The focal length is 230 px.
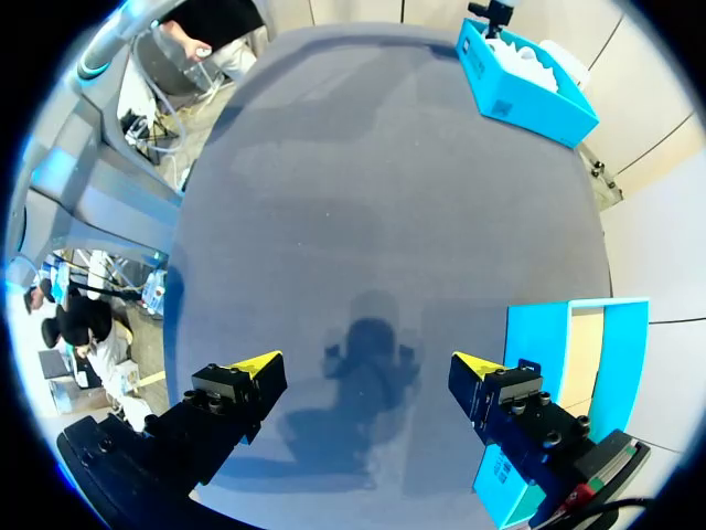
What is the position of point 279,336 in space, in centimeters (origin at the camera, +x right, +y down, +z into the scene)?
(-13.5, 9.8, 32.6)

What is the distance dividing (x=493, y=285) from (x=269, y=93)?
0.649 meters

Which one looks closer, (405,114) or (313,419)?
(313,419)

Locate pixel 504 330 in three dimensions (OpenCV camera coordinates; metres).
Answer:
(0.217, 0.094, 0.317)

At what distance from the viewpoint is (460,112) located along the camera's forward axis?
386 mm

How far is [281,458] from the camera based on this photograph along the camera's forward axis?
290 mm

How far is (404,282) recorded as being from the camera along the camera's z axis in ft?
1.097

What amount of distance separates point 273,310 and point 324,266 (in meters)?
0.106

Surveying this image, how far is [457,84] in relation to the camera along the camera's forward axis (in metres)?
0.404

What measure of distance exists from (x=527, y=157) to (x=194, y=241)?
702 mm

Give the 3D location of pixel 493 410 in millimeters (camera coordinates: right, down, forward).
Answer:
(42, 47, 60)

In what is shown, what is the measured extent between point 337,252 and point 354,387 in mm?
203

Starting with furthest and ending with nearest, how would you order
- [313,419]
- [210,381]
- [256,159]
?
[256,159], [313,419], [210,381]

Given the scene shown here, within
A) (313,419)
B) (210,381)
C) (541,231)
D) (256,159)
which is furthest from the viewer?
(256,159)

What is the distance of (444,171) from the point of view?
14.24 inches

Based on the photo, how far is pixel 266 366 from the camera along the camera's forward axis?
0.088 m

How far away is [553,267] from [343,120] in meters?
0.488

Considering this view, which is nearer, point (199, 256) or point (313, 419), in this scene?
point (313, 419)

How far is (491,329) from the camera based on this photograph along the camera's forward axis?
0.319 meters

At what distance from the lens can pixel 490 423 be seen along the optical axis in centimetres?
6.0

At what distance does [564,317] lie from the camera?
0.286 meters

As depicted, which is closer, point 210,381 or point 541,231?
point 210,381

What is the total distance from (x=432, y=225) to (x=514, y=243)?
151 millimetres
